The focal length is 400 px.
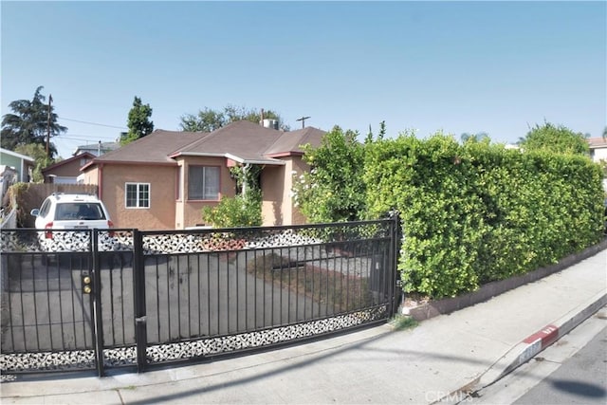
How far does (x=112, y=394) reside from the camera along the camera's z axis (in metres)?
3.51

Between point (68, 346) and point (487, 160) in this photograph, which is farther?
point (487, 160)

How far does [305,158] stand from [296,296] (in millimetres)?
4663

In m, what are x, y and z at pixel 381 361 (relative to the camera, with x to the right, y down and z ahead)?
(0.88, 1.79, 4.49)

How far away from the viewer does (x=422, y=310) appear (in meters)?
5.86

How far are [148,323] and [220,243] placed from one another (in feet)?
3.86

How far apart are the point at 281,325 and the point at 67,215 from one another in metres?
7.48

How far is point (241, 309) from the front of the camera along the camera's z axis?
4.78 m

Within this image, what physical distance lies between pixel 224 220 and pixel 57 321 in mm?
8917

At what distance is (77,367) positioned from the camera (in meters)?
3.76

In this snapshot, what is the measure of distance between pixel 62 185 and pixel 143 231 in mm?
16932

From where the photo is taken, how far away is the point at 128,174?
15625 mm

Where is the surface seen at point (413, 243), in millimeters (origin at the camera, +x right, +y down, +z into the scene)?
(1564, 582, 5695)

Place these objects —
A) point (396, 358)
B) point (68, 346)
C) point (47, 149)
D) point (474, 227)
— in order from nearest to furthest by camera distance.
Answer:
1. point (68, 346)
2. point (396, 358)
3. point (474, 227)
4. point (47, 149)

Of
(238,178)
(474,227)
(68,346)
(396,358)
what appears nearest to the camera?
(68,346)

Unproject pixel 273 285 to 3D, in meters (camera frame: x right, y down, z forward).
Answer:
(-0.36, 1.00, 4.76)

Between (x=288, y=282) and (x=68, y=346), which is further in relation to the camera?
(x=288, y=282)

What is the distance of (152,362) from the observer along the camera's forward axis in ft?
13.1

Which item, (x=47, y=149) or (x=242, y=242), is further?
(x=47, y=149)

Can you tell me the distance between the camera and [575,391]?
4.11 meters

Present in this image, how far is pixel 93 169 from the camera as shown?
17406 millimetres

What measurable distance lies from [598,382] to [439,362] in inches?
65.6

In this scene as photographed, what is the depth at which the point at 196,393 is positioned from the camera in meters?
3.62
